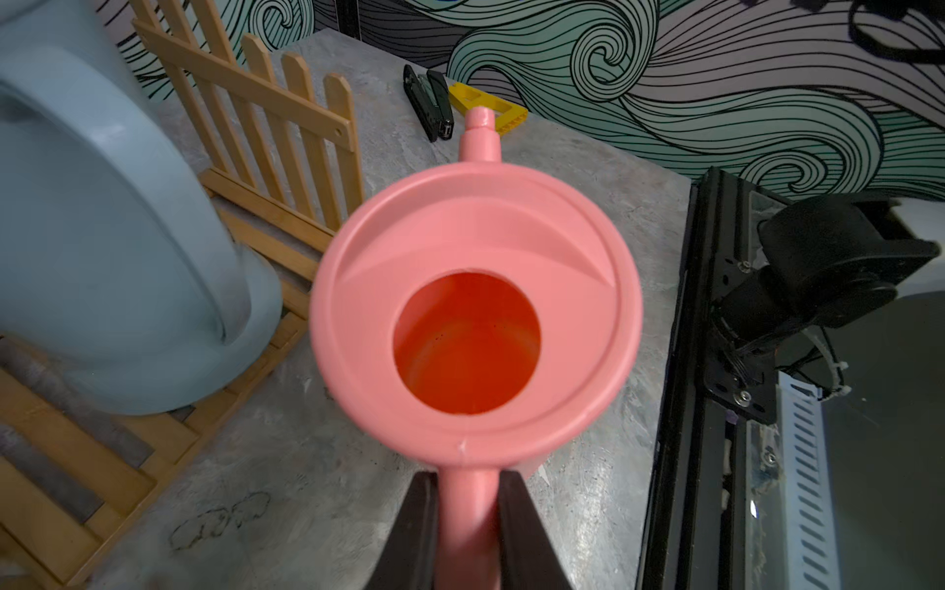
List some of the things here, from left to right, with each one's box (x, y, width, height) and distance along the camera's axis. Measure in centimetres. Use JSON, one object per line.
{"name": "black stapler", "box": [403, 64, 51, 78], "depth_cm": 51.2}
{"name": "yellow triangle ruler", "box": [449, 83, 79, 52], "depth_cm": 55.3}

